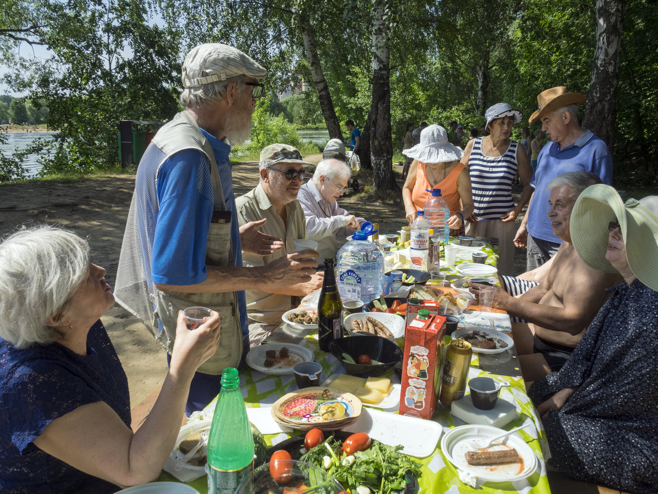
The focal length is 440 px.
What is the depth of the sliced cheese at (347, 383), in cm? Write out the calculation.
Edges: (332, 380), (363, 386)
True size: about 12.6 cm
Size in the image = sqrt((363 - 332)^2 + (386 - 380)^2) = 32 px
Distance from the camera = focal length * true size / size in the image = 440 * 12.6 / 32 = 173.2 cm
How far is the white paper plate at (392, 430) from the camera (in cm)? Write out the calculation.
Edges: (342, 428), (433, 451)
True size: about 31.3 cm
Size in the image = sqrt((433 - 342)^2 + (451 - 428)^2) = 94 px
Distance from the camera = focal length * true size / size in the image = 440 * 31.3 / 94 = 146.5 cm
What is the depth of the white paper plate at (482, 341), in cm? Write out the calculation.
Edges: (451, 337), (513, 342)
True size: about 31.4 cm
Size in the image = sqrt((513 - 451)^2 + (342 - 337)^2) = 62 px
Distance from the camera = focal length * true size / size in the image = 440 * 31.4 / 62 = 222.8 cm
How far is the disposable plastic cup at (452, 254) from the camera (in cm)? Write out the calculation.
Edges: (453, 243), (448, 266)
True size: about 19.3 cm
Size in the image = sqrt((453 - 448)^2 + (266 - 243)^2) = 24 px
Distance from the camera = focal length * true size / size in the image = 440 * 19.3 / 24 = 353.8 cm
